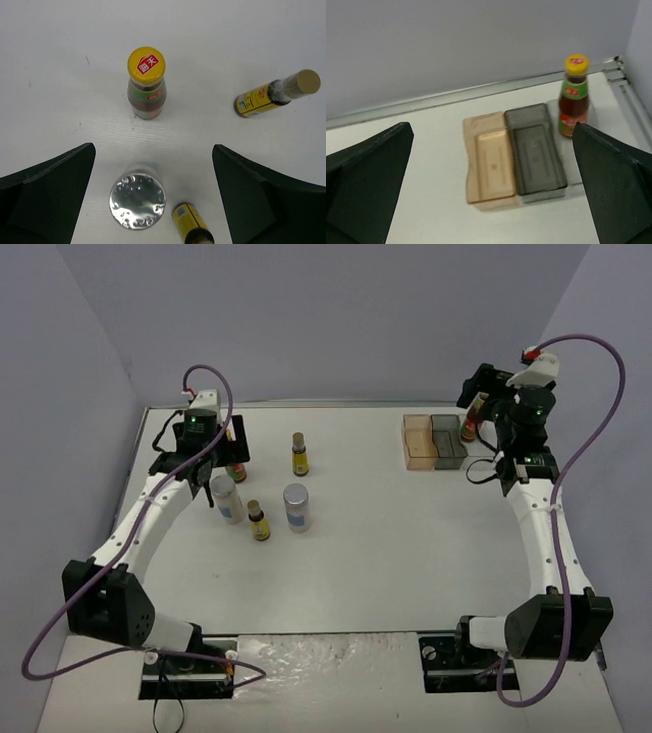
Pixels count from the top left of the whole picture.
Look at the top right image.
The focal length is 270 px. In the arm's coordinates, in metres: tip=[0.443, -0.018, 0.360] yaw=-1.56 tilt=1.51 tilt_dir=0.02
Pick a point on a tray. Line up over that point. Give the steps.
Tray: at (472, 166)
Where the gripper would land: (537, 238)
Offset right in the image: about -0.106 m
Offset up in the image: about 0.121 m
Image right, in the arm's axes = (cos(yaw), sin(yaw)) = (cos(-1.56), sin(-1.56)) = (0.011, -1.000)
Image up, in the arm's axes = (-sin(yaw), cos(yaw)) = (1.000, 0.011)
Move = offset right * image right + offset up * image up = -0.106 * (0.011, -1.000) + 0.121 * (1.000, 0.011) = (0.120, 0.107) m
New position = tip + move = (0.443, -0.018) + (0.120, 0.107) = (0.563, 0.089) m
Distance to move = sqrt(0.120^2 + 0.107^2) = 0.161 m
Lined up already (within 0.02 m)? 0.161 >= 0.02, so no
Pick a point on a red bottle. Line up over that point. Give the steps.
Red bottle: at (574, 102)
Where the gripper would land: (537, 238)
Offset right in the image: about 0.084 m
Offset up in the image: about 0.169 m
Image right, in the arm's axes = (cos(yaw), sin(yaw)) = (cos(-1.56), sin(-1.56)) = (0.011, -1.000)
Image up, in the arm's axes = (-sin(yaw), cos(yaw)) = (1.000, 0.011)
Move = offset right * image right + offset up * image up = 0.084 * (0.011, -1.000) + 0.169 * (1.000, 0.011) = (0.170, -0.082) m
New position = tip + move = (0.443, -0.018) + (0.170, -0.082) = (0.613, -0.100) m
Distance to move = sqrt(0.170^2 + (-0.082)^2) = 0.189 m
Lined up already (within 0.02 m)? 0.189 >= 0.02, so no
